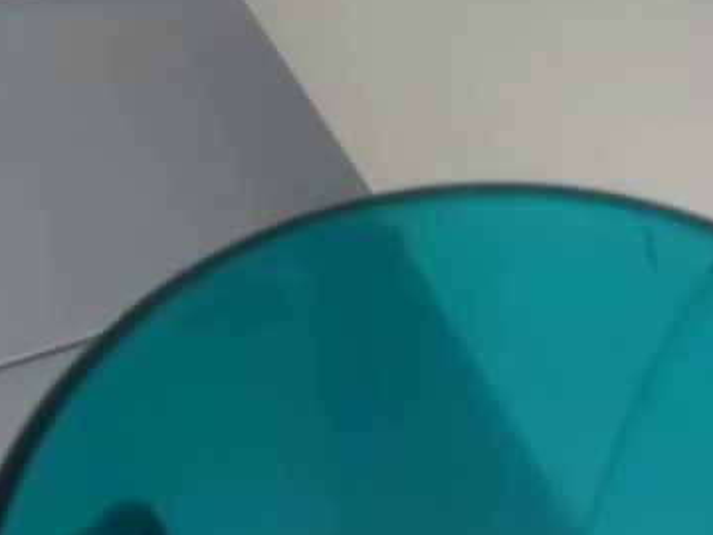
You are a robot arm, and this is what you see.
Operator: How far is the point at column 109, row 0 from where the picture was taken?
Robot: Approx. 69.5 centimeters
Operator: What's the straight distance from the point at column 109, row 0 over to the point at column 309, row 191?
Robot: Approx. 16.8 centimeters
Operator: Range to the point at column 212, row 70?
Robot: Approx. 68.0 centimeters
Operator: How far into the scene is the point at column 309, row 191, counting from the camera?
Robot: Approx. 64.4 centimeters
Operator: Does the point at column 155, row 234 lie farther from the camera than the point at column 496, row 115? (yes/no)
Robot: Yes
